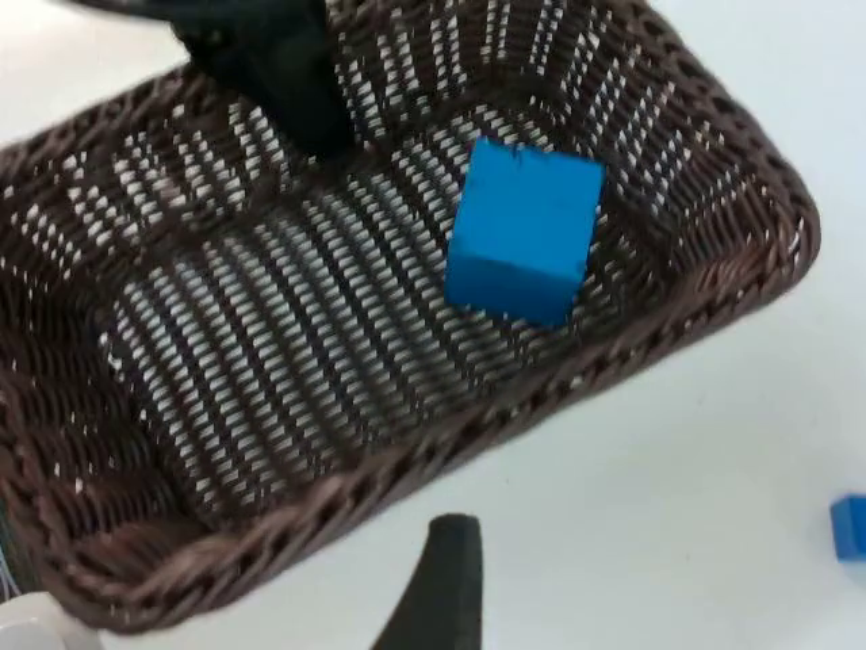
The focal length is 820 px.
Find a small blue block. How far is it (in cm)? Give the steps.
Location: (849, 511)
Endpoints: (848, 496), (848, 559)
Apparent size = 559 - 496 = 63 px
Actual size ~ 3.3 cm
Distance from the camera = focal length * actual size / apparent size = 820 * 3.3 / 63 = 43.0 cm
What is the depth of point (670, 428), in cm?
47.0
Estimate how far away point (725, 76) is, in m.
0.565
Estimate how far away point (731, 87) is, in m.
0.561
